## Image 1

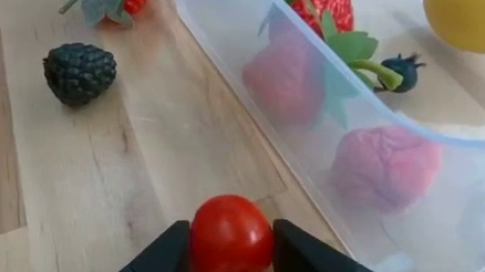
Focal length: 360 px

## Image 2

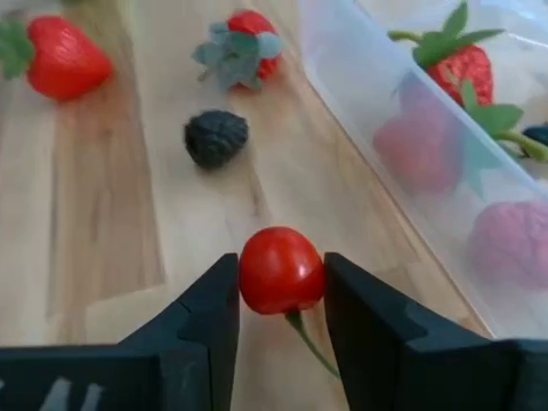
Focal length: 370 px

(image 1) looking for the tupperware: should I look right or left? Right.
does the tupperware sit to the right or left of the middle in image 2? Right.
